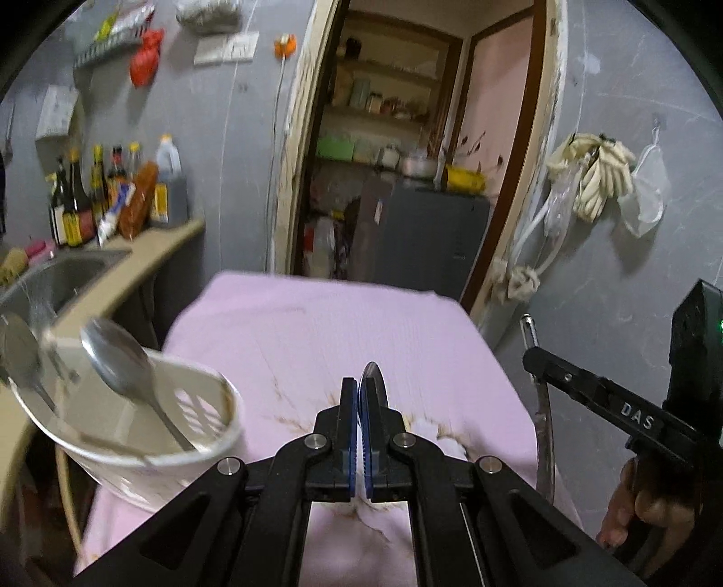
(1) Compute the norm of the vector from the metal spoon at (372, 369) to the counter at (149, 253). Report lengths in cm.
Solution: That's roughly 57.8 cm.
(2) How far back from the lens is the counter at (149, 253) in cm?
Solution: 46.3 cm, roughly.
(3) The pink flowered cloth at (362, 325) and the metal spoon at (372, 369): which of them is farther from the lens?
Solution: The pink flowered cloth lies farther out.
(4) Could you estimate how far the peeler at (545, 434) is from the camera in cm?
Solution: Around 14.9 cm.
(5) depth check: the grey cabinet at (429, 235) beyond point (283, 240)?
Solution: yes
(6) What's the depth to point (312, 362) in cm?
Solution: The camera is 32.4 cm from point (312, 362).
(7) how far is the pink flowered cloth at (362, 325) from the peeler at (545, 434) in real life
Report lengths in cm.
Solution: Looks like 28.8 cm.
